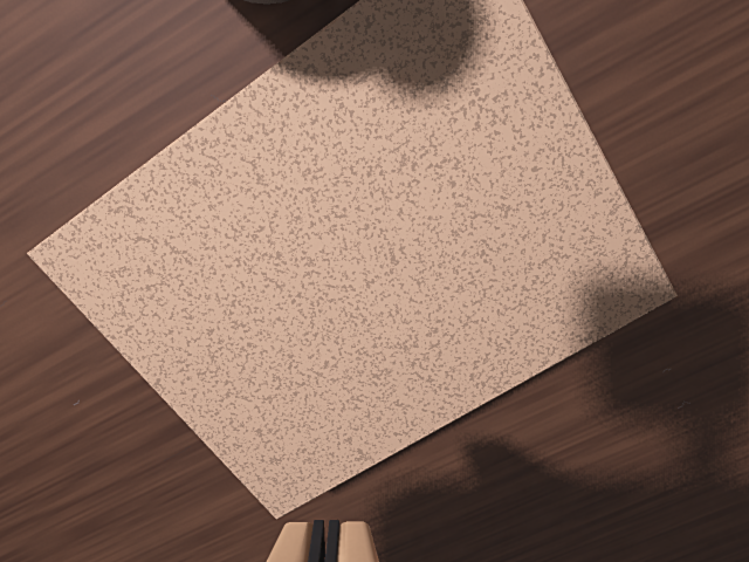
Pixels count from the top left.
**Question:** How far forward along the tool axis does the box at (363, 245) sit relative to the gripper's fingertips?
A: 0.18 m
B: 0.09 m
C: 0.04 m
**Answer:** B: 0.09 m

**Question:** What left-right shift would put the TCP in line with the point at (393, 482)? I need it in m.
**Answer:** Right 0.02 m.

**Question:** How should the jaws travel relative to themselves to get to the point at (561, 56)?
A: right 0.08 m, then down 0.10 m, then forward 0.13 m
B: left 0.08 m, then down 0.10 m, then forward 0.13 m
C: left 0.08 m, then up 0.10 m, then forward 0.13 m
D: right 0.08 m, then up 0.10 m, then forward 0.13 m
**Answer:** D: right 0.08 m, then up 0.10 m, then forward 0.13 m

